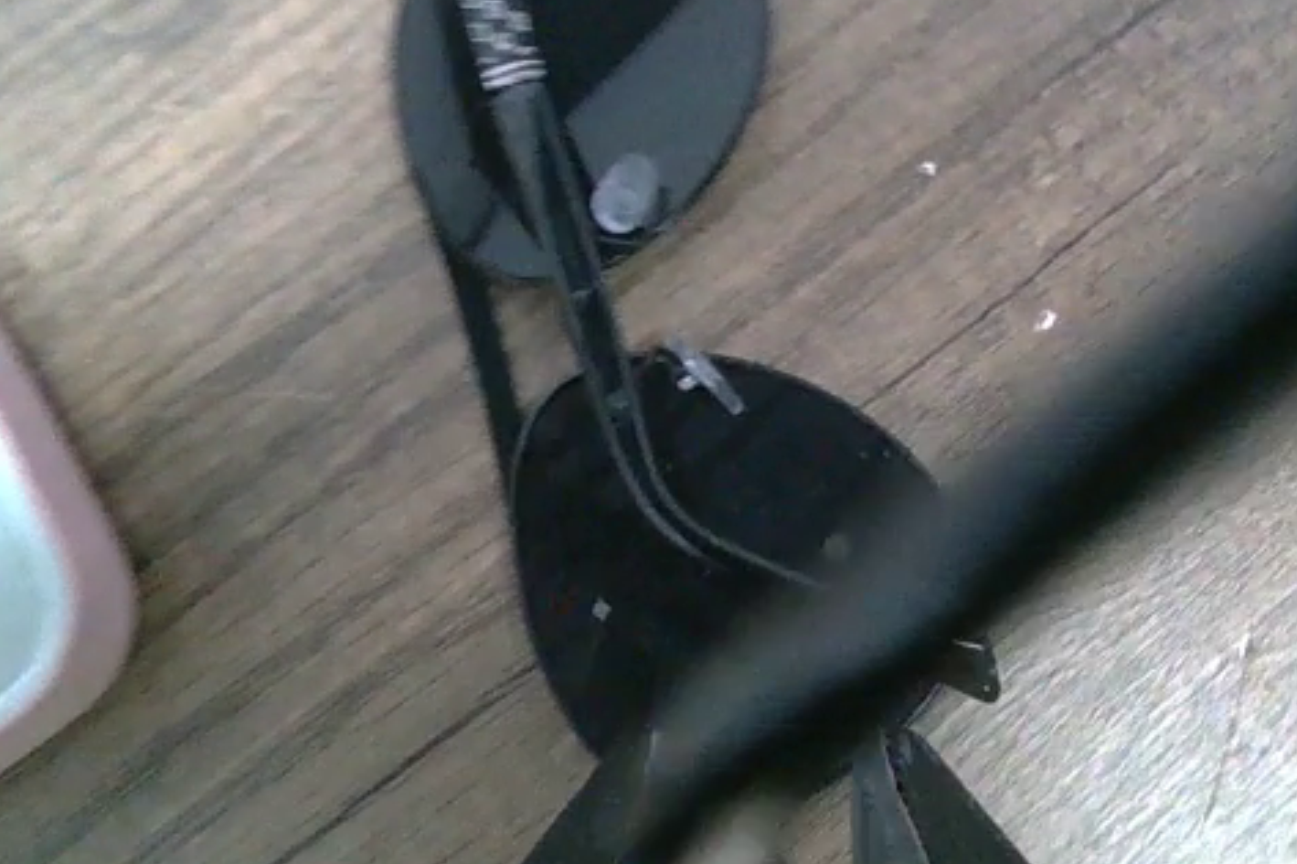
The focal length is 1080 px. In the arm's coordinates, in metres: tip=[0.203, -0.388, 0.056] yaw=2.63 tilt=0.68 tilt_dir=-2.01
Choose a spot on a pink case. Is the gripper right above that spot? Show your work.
Pink case: at (6, 602)
Where the gripper would land: (791, 757)
Offset right in the image ≈ -0.110 m
Offset up in the image ≈ 0.021 m
Image right, in the arm's axes = (cos(yaw), sin(yaw)) = (cos(2.63), sin(2.63)) = (-0.872, 0.490)
Image up, in the arm's axes = (-sin(yaw), cos(yaw)) = (-0.490, -0.872)
Move = offset right * image right + offset up * image up = -0.110 * (-0.872, 0.490) + 0.021 * (-0.490, -0.872) = (0.086, -0.072) m
Goal = tip + move = (0.203, -0.388) + (0.086, -0.072) = (0.289, -0.460) m
Distance to move = sqrt(0.086^2 + (-0.072)^2) = 0.112 m
Lined up (within 0.02 m)? 0.112 >= 0.02, so no
